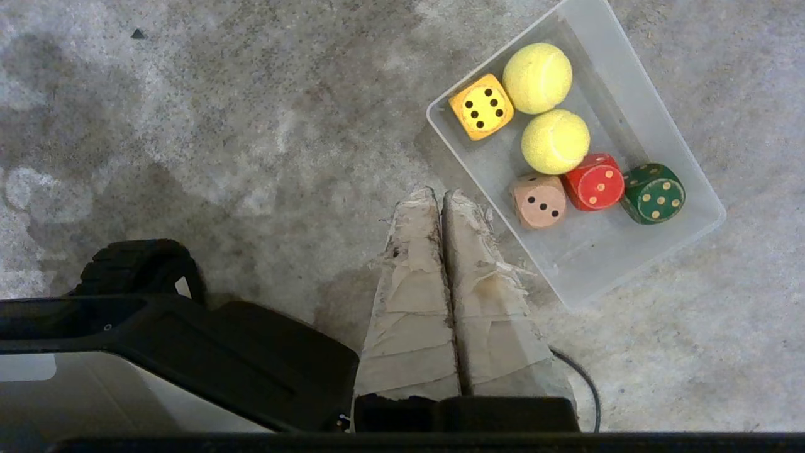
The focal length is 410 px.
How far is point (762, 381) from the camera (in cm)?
52.8
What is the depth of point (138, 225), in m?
0.50
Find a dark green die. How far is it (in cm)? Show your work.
Location: (652, 200)
Edge pixels: (638, 167), (664, 221)
Size in pixels = √((664 - 638)² + (221 - 167)²) = 60 px
Actual size ≈ 6.1 cm
Distance from the camera = focal length × actual size / size in pixels = 410 × 6.1 / 60 = 41.7 cm
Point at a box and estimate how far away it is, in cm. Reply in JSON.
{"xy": [596, 249], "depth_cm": 47.2}
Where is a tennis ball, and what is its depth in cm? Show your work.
Location: (538, 73)
Edge pixels: (522, 48), (554, 106)
Size in pixels = √((554 - 522)² + (106 - 48)²) = 66 px
Actual size ≈ 6.0 cm
Distance from the camera = focal length × actual size / size in pixels = 410 × 6.0 / 66 = 37.3 cm
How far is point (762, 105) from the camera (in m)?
0.42
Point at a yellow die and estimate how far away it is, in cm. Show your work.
Location: (482, 104)
Edge pixels: (469, 85), (497, 130)
Size in pixels = √((497 - 469)² + (130 - 85)²) = 53 px
Actual size ≈ 4.9 cm
Distance from the camera = focal length × actual size / size in pixels = 410 × 4.9 / 53 = 37.9 cm
